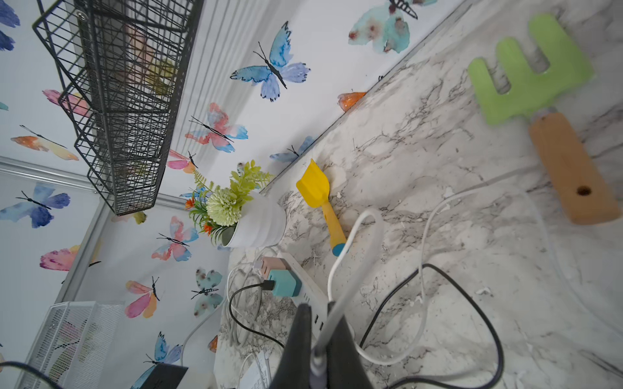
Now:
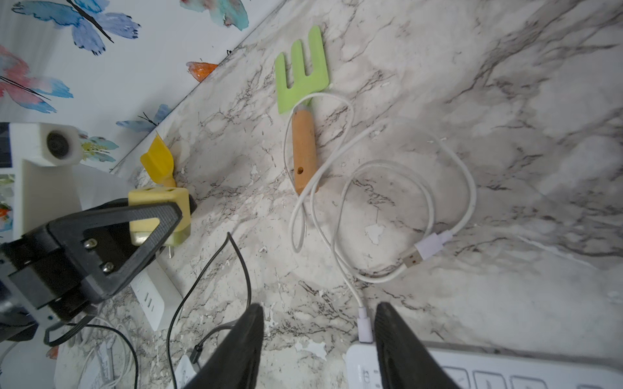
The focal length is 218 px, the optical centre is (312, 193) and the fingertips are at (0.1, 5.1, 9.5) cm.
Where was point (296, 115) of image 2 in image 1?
[545, 120]
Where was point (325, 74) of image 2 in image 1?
[582, 62]
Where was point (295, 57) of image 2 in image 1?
[507, 57]
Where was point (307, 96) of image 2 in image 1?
[546, 97]
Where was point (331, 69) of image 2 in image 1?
[590, 56]
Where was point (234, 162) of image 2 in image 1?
[412, 184]
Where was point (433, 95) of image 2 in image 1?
out of view
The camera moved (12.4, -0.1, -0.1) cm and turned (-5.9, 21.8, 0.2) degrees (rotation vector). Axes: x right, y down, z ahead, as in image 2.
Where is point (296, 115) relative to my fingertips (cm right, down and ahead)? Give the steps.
In image 1: (545, 120)
Lens distortion: small
Corrected for the turn = (545, 120) rotated by (5.9, -21.8, -0.2) degrees = (418, 115)
Parallax in x = 418 - 296 = 122 px
Pixels from centre = 418 - 312 = 106 px
Depth = (focal length * move right - pixels from centre * move ahead) / parallax = (218 * 12.4 - 106 * (-0.1)) / 122 = (2703.2 - (-10.6)) / 122 = 2713.8 / 122 = 22.2 cm
Right of the camera ~ -1.7 cm
Down from the camera ~ -7.4 cm
From the fingertips = (right, down, depth) - fingertips = (-1.7, -7.4, 22.2) - (0.1, 5.1, 9.5) = (-1.8, -12.5, 12.7) cm
Between the fingers? no
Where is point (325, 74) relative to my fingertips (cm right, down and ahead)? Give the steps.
In image 1: (582, 62)
Lens distortion: small
Corrected for the turn = (582, 62) rotated by (5.9, -21.8, -0.2) degrees = (442, 73)
Parallax in x = 442 - 325 = 117 px
Pixels from centre = 442 - 312 = 130 px
Depth = (focal length * move right - pixels from centre * move ahead) / parallax = (218 * 12.4 - 130 * (-0.1)) / 117 = (2703.2 - (-13)) / 117 = 2716.2 / 117 = 23.2 cm
Right of the camera ~ 1.3 cm
Down from the camera ~ -11.8 cm
From the fingertips = (right, down, depth) - fingertips = (1.3, -11.8, 23.2) - (0.1, 5.1, 9.5) = (1.2, -16.9, 13.7) cm
Between the fingers? no
